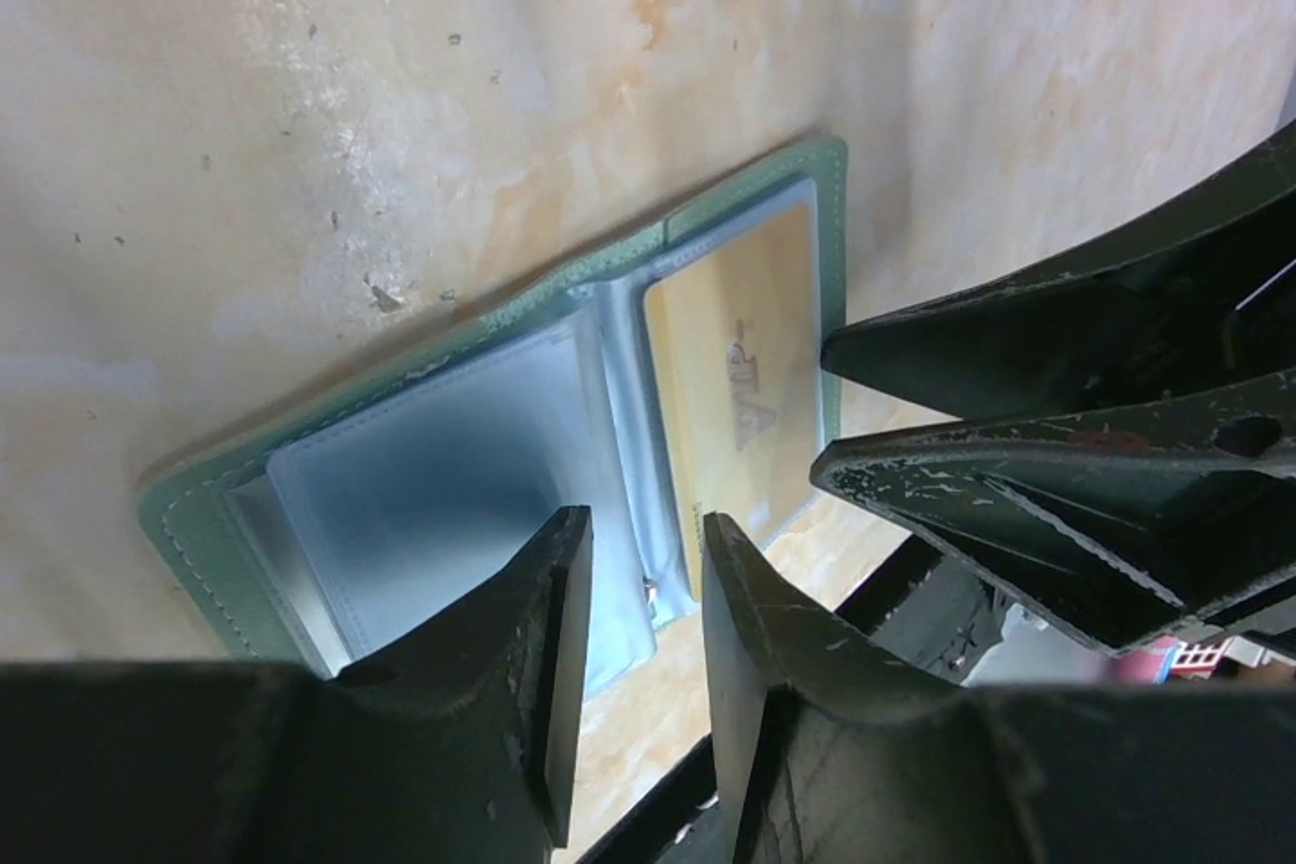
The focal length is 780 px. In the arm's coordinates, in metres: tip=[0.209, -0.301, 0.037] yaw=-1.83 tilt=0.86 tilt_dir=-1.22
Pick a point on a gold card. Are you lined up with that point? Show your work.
Gold card: at (731, 314)
Going straight down, the gripper lands at: (563, 489)
Error right in the image ≈ 0.040 m
Error up in the image ≈ 0.033 m
Image right, in the arm's axes = (cos(yaw), sin(yaw)) = (cos(-1.83), sin(-1.83)) = (-0.256, -0.967)
Image up, in the arm's axes = (-sin(yaw), cos(yaw)) = (0.967, -0.256)
Move = error right × image right + error up × image up = 0.040 × (-0.256, -0.967) + 0.033 × (0.967, -0.256) = (0.022, -0.047) m
New position = tip + move = (0.209, -0.301) + (0.022, -0.047) = (0.231, -0.348) m
Length of the move = √(0.022² + (-0.047)²) = 0.052 m
Lined up (within 0.02 m)? 0.052 ≥ 0.02, so no
